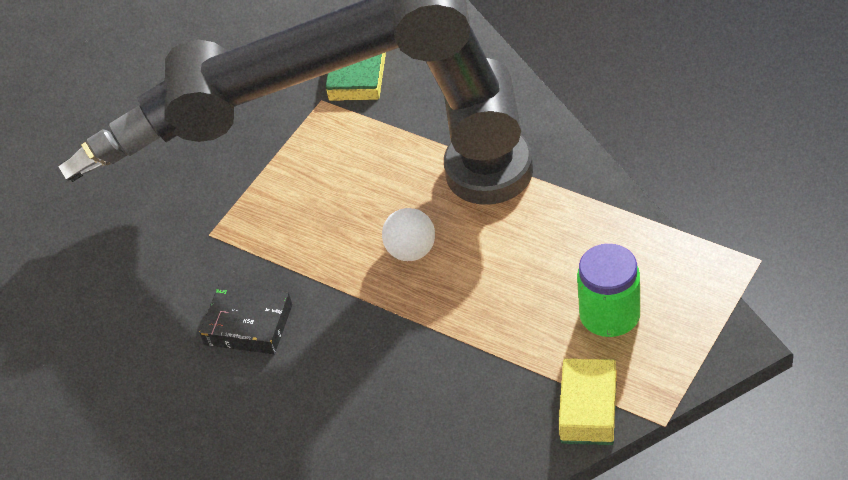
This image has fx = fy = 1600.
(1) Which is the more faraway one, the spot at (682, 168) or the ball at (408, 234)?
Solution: the spot at (682, 168)
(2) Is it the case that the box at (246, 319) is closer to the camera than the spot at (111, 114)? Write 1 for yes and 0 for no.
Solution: 1
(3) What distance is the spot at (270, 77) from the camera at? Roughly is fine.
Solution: roughly 6 feet
